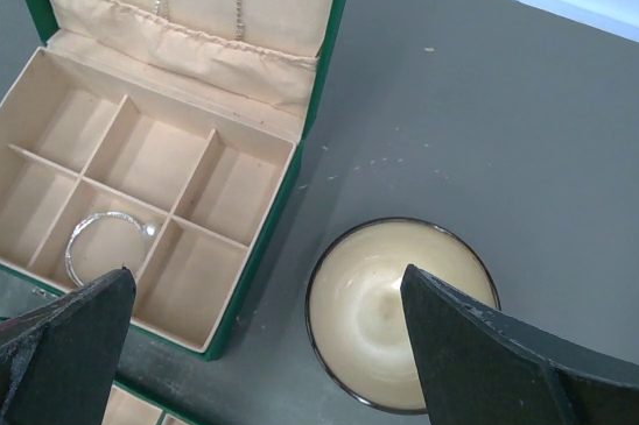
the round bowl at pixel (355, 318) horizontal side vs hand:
Right.
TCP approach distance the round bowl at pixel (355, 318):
0.085 metres.
